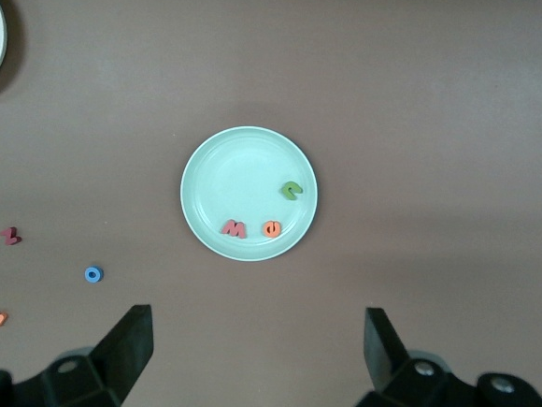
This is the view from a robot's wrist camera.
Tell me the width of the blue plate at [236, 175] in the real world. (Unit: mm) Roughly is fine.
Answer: 198 mm
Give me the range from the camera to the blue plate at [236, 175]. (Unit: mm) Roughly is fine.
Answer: 538 mm
